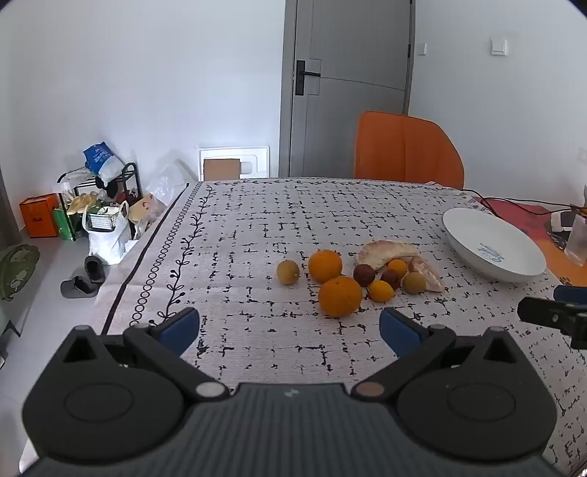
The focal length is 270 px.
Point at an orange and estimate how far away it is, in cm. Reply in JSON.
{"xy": [341, 294], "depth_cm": 25.2}
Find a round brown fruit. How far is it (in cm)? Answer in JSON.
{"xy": [414, 282], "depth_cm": 28.8}
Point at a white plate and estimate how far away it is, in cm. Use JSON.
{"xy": [490, 244], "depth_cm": 38.7}
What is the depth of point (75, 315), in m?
1.10
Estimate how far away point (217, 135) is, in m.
1.61
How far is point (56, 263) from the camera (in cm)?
141.3
